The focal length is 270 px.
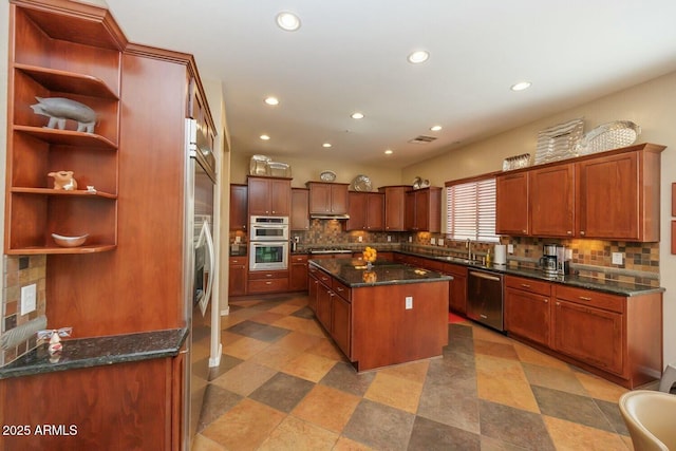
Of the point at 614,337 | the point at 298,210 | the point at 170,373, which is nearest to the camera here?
the point at 170,373

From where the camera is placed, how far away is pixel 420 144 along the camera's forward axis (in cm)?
498

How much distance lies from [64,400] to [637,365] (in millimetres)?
4168

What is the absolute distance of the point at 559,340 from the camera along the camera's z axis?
288 centimetres

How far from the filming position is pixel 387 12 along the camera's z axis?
1830mm

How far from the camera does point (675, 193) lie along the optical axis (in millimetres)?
2473

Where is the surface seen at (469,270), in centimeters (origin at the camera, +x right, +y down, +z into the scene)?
(201, 69, 407)

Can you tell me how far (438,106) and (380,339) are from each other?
9.36ft

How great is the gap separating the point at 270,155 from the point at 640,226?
5746 mm

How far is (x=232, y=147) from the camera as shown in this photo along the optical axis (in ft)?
17.3

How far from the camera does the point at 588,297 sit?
105 inches

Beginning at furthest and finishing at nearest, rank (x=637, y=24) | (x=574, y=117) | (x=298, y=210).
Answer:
(x=298, y=210)
(x=574, y=117)
(x=637, y=24)

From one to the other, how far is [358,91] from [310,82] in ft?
1.82

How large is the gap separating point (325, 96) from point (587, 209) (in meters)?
3.15

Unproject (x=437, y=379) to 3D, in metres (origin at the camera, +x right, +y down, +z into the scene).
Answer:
(0.95, 1.47, 2.54)

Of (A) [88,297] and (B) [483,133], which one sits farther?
(B) [483,133]

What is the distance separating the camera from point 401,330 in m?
2.79

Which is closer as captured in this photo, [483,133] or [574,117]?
[574,117]

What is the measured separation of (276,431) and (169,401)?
0.89 metres

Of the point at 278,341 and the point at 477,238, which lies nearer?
the point at 278,341

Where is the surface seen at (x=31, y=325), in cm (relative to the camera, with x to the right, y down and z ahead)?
(-146, 48, 127)

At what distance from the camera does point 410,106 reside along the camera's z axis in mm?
3363

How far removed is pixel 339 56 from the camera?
7.70 feet
